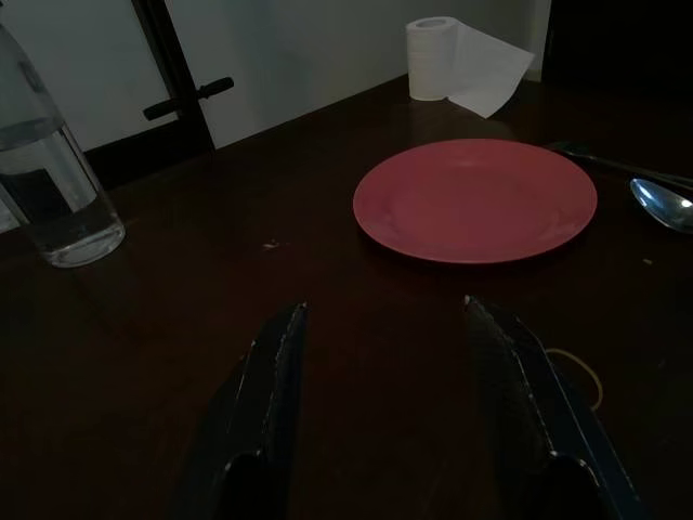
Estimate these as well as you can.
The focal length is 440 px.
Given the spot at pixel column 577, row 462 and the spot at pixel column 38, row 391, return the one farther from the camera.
the spot at pixel column 38, row 391

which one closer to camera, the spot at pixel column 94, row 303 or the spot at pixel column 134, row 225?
the spot at pixel column 94, row 303

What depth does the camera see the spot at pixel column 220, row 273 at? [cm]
roughly 37.9 cm

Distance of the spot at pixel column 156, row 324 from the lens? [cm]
roughly 33.6 cm

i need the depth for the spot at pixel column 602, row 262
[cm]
roughly 32.2 cm

